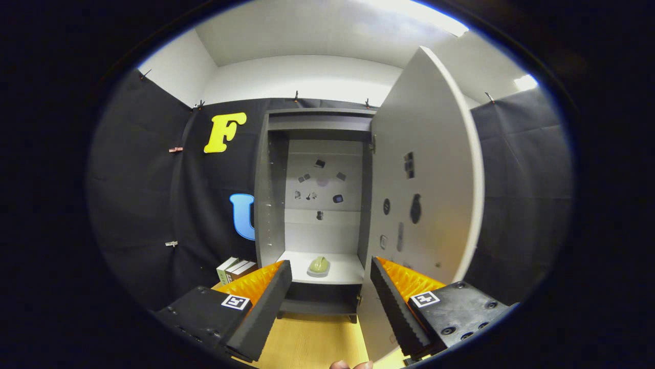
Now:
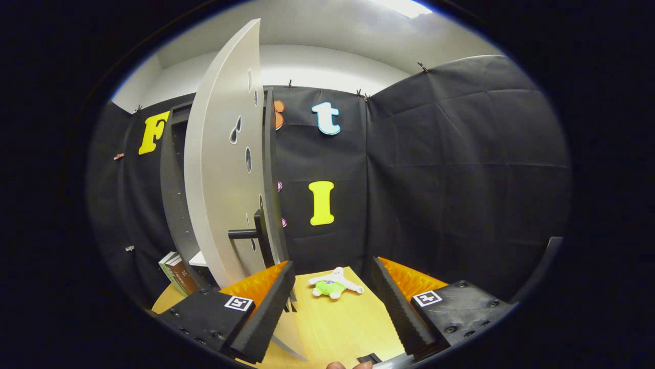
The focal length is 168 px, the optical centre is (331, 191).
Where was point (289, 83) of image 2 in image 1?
[366, 102]
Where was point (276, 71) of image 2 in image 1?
[353, 87]
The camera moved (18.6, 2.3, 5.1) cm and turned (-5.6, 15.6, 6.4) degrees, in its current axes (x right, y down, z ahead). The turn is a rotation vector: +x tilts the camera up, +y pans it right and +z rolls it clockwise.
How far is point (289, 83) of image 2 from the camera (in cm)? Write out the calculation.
Match in image 1: (366, 102)
Lens distortion: too large to triangulate
Depth ~ 85.5 cm
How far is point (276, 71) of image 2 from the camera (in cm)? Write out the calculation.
Match in image 1: (353, 87)
Lens distortion: too large to triangulate
Depth ~ 81.9 cm
